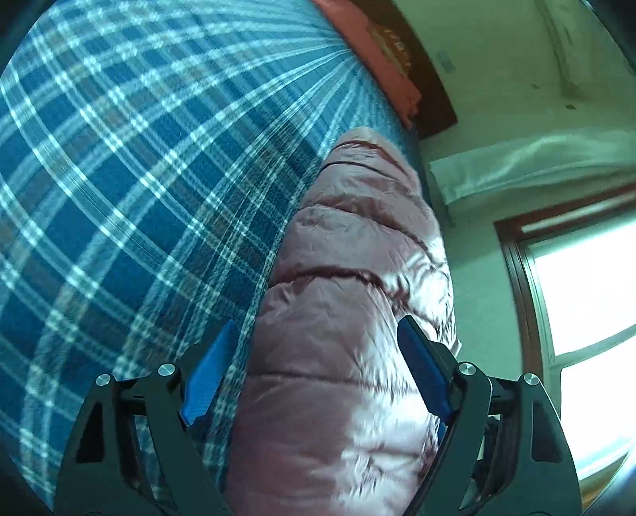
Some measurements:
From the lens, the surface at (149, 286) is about 108 millimeters away.
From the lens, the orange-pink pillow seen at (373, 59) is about 891 millimeters away.
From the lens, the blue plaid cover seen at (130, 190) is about 105 millimeters away.
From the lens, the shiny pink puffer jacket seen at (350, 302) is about 139 millimeters away.
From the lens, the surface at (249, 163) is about 191 millimeters away.
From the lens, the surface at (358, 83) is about 591 millimeters away.
